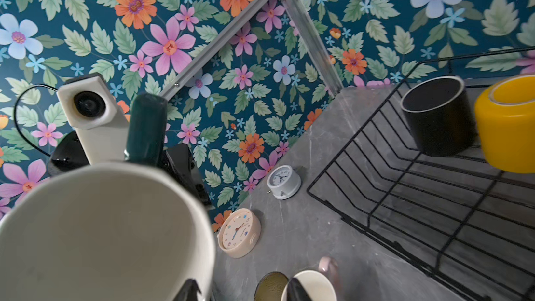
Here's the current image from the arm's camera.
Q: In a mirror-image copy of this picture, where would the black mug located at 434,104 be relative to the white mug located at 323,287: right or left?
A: left
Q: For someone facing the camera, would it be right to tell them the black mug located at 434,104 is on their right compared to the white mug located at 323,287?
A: no
